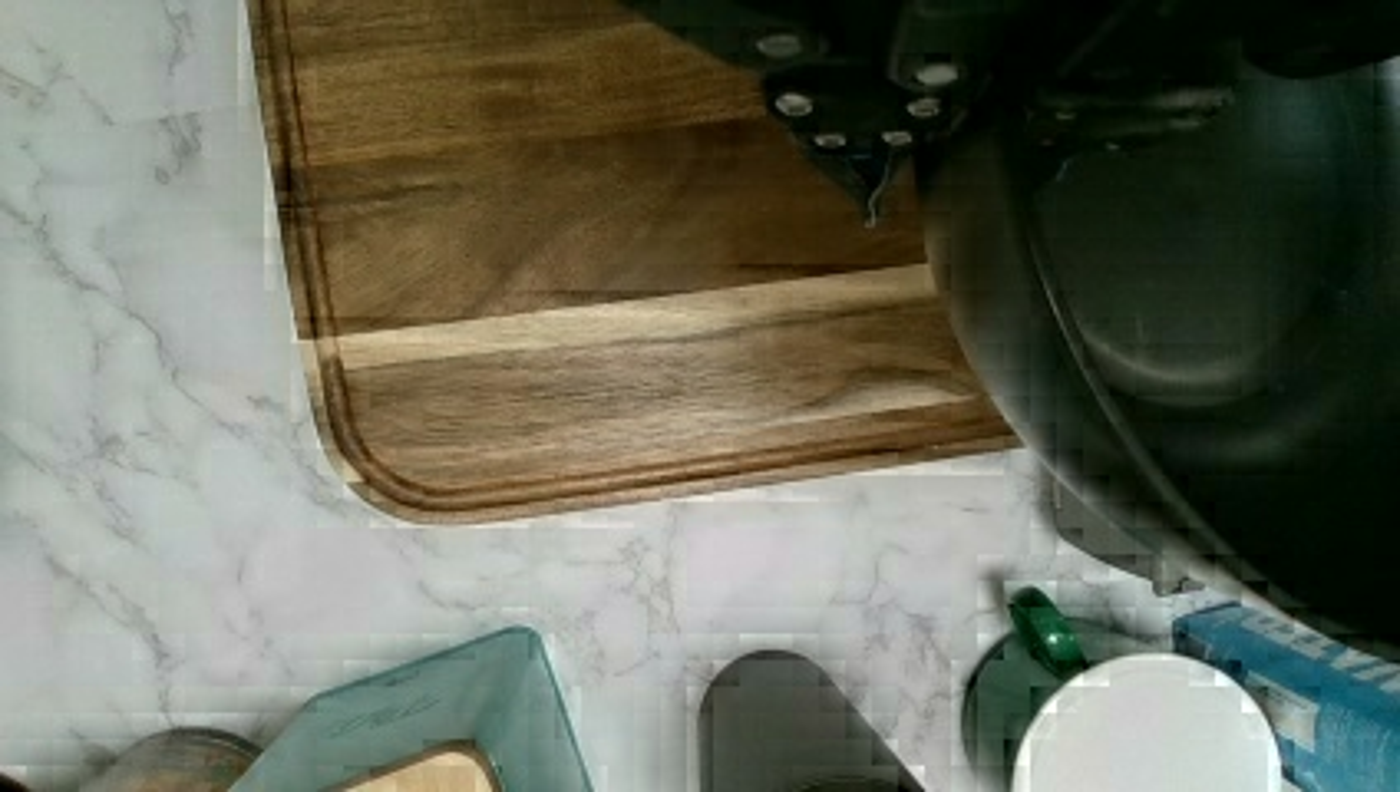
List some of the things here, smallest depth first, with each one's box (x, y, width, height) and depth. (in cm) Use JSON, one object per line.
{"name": "teal glass container", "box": [234, 627, 357, 165], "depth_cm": 38.6}
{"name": "blue box", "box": [1172, 604, 228, 188], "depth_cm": 39.9}
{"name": "white round lid", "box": [1014, 653, 267, 139], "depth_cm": 41.8}
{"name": "wooden cutting board", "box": [251, 0, 759, 521], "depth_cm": 44.7}

